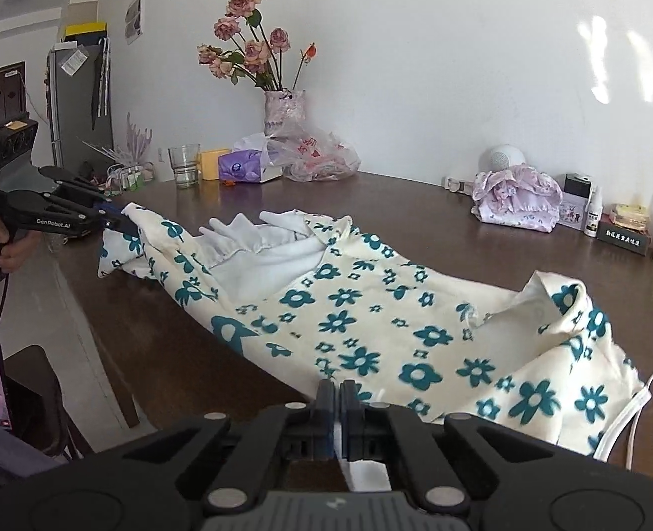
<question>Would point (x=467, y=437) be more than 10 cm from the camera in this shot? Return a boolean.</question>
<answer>false</answer>
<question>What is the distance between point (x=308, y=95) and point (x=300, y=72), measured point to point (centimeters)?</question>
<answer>It comes to 8.3 cm.</answer>
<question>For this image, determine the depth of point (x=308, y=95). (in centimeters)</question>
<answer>Around 109.7 cm.</answer>
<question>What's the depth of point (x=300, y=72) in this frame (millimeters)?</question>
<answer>That's 1073 mm.</answer>
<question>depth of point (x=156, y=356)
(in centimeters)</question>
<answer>Depth: 28.9 cm.</answer>
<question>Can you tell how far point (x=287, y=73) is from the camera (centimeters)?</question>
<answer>Approximately 105.0 cm.</answer>
